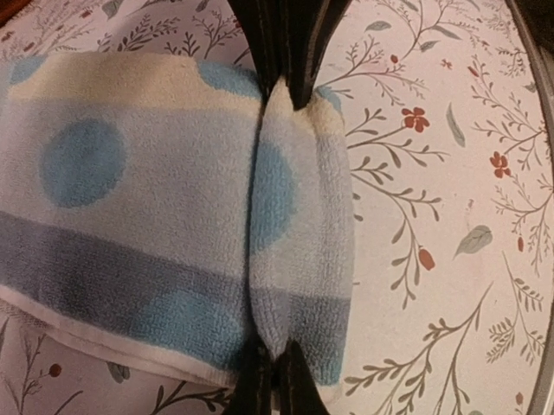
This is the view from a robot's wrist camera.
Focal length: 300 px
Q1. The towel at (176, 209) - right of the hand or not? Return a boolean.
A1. false

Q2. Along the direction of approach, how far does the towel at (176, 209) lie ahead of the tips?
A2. 1.3in

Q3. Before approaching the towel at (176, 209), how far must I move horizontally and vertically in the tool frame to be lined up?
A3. left: 1.5in / up: 1.6in

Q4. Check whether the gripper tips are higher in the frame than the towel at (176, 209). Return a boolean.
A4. false

